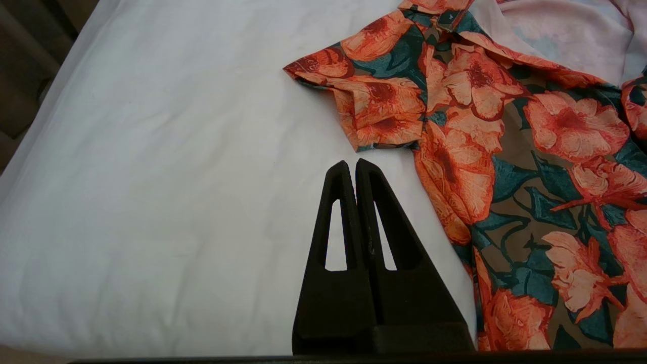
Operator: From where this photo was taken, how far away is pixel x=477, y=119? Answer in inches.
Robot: around 13.4 in
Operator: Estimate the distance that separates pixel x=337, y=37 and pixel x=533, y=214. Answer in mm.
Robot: around 295 mm
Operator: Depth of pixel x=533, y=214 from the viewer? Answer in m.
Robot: around 0.293 m
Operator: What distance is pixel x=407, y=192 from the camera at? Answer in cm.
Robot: around 30.4 cm
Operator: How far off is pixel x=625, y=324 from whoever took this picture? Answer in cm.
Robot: around 26.1 cm
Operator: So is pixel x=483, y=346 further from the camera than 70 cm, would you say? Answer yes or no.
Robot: no
